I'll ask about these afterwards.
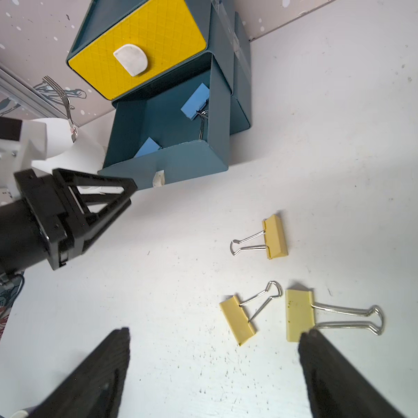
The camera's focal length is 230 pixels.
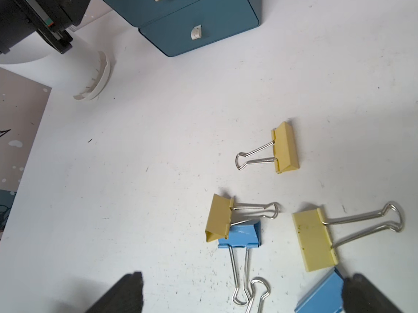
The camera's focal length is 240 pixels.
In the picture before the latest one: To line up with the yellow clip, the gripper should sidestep right.
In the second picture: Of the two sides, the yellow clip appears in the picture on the right.
